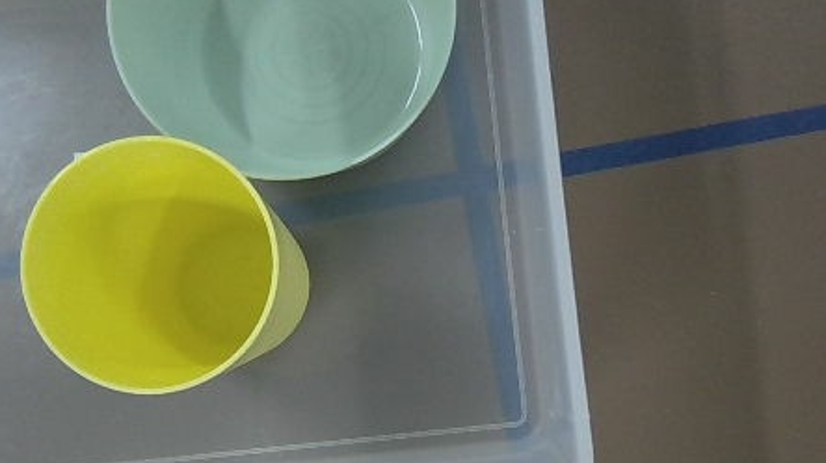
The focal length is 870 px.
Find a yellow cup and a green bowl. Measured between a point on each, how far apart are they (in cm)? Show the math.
Yellow cup: at (164, 277), depth ≈ 32.4 cm
Green bowl: at (283, 17), depth ≈ 33.8 cm
Offset across the image ≈ 11.1 cm
Depth offset = 33.8 − 32.4 = 1.4 cm
Straight-line distance = √(offset across the image² + depth offset²) = √(11.1² + 1.4²) = 11.2 cm
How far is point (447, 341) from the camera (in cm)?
33.7
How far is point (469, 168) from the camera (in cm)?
33.8
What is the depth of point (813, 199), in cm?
34.0
